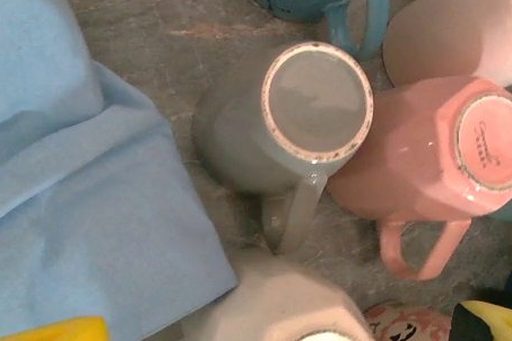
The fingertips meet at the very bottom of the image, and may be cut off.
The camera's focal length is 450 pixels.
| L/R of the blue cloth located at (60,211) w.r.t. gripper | left |
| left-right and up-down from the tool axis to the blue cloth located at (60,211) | 0.101 metres to the left / 0.039 metres down |
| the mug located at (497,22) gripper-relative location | 0.117 metres to the right / 0.036 metres up / 0.178 metres forward |
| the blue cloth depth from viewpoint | 0.206 metres |
